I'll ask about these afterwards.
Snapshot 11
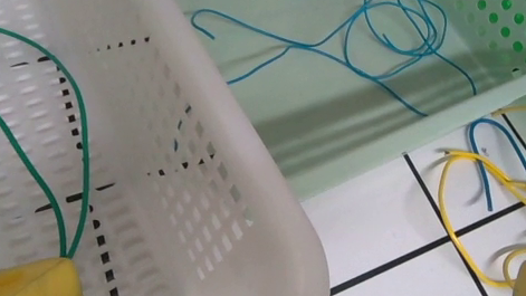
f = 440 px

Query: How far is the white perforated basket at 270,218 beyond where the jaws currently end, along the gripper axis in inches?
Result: 2.3 inches
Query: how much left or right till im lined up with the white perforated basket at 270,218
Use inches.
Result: 0.4 inches left
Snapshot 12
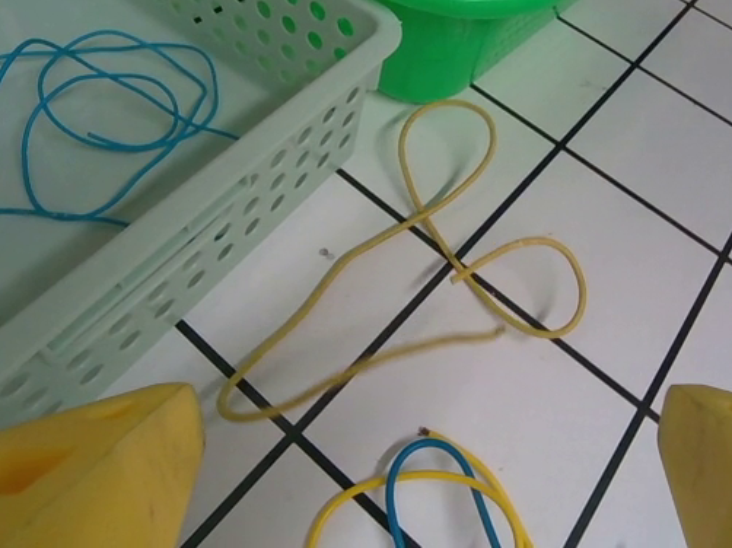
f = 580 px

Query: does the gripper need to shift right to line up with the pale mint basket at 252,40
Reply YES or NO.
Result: NO
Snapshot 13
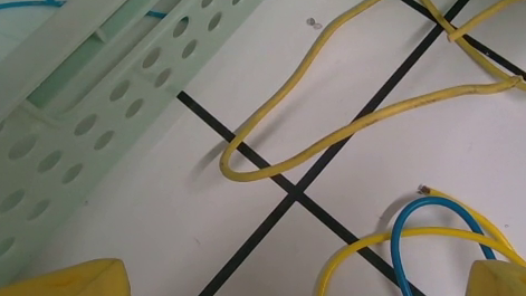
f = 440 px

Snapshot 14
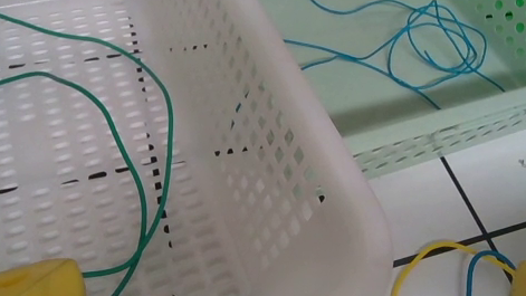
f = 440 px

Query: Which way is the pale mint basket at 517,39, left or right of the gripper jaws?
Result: right
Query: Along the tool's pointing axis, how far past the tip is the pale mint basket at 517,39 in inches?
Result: 11.8 inches
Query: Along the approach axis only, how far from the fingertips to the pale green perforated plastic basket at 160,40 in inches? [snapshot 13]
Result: 2.8 inches
